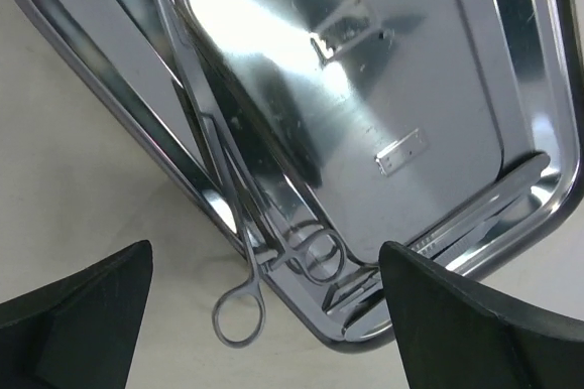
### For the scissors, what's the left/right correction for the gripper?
Left: 0.014 m.

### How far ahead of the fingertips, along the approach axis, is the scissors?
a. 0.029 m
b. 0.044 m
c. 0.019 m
a

